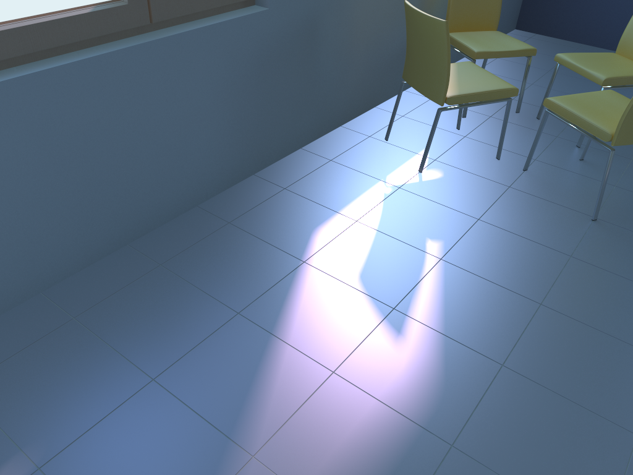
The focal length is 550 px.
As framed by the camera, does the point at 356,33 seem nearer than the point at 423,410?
No

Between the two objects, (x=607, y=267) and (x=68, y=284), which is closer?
(x=68, y=284)

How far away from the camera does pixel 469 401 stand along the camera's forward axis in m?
1.57

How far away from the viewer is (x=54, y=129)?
1656 mm

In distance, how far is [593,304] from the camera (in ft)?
6.33

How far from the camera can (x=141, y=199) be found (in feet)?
6.72

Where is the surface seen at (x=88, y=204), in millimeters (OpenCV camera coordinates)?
(-776, -112, 1863)

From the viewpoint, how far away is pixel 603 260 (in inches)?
84.2

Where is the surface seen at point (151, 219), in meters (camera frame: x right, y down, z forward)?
(-0.64, -0.07, 2.13)

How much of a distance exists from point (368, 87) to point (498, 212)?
113cm

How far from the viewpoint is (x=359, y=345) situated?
1728 mm

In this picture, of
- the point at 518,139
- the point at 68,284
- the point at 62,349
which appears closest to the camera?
the point at 62,349

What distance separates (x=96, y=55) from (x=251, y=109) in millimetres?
783

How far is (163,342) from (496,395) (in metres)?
1.01

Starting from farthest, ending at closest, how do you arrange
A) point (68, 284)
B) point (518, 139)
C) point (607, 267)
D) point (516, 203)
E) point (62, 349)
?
point (518, 139) > point (516, 203) > point (607, 267) > point (68, 284) > point (62, 349)

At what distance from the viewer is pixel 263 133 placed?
8.14 feet

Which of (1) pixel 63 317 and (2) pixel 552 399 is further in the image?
(1) pixel 63 317

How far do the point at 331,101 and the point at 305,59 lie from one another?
1.18 ft

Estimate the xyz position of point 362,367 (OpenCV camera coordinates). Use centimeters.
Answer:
(14, 39, 165)

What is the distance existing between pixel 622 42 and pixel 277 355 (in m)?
2.67

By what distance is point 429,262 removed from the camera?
2.08 metres

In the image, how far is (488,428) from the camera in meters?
1.50

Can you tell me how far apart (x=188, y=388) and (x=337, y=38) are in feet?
6.02
